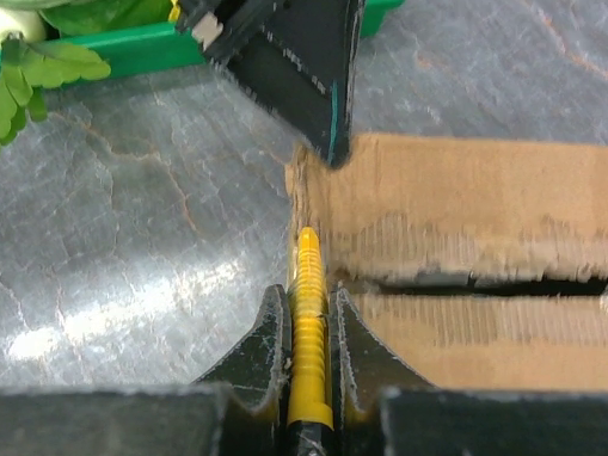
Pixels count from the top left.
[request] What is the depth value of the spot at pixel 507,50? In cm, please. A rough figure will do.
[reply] 46 centimetres.
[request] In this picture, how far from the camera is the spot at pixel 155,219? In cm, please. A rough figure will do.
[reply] 39 centimetres.
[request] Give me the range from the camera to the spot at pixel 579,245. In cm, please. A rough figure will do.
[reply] 22 centimetres.
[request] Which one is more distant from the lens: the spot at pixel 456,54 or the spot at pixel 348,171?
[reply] The spot at pixel 456,54.
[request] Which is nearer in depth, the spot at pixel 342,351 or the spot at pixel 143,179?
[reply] The spot at pixel 342,351.
